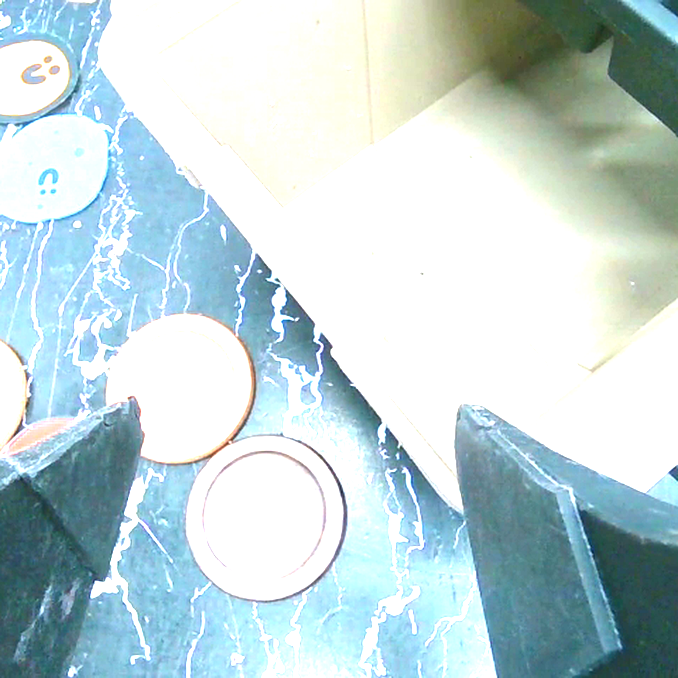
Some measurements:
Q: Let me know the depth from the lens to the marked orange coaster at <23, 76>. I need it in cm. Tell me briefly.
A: 45.3 centimetres, roughly.
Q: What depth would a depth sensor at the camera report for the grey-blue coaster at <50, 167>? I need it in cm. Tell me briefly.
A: 42.7 centimetres.
